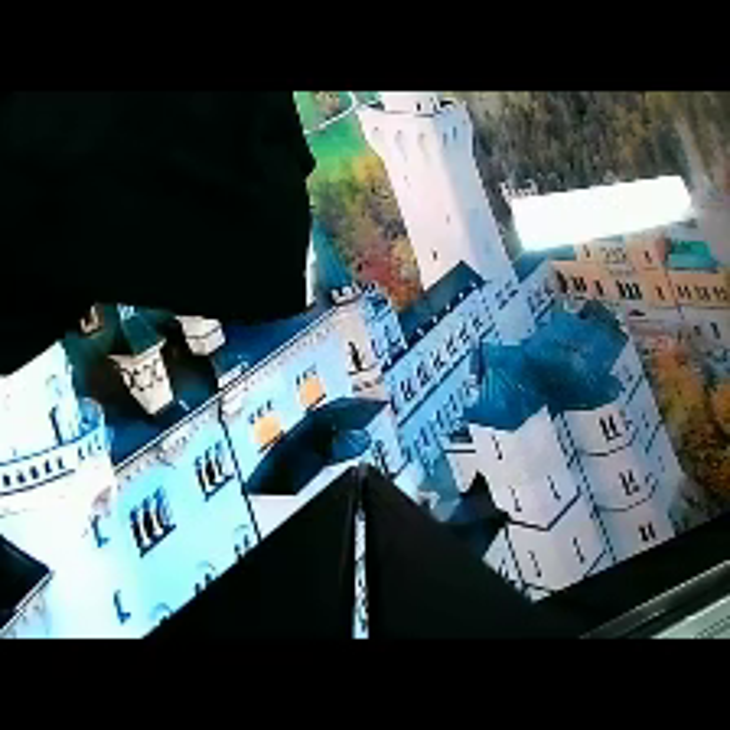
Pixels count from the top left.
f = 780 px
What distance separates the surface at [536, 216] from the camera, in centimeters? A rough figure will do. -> It's about 62 centimeters away.
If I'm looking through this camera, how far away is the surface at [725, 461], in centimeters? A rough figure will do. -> 65 centimeters.
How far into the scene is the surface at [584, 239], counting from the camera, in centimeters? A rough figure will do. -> Depth: 64 centimeters.
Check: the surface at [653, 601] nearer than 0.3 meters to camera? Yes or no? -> No.
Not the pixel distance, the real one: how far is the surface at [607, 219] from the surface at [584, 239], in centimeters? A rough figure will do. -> approx 3 centimeters
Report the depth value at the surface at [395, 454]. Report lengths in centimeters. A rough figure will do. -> Roughly 51 centimeters from the viewpoint.
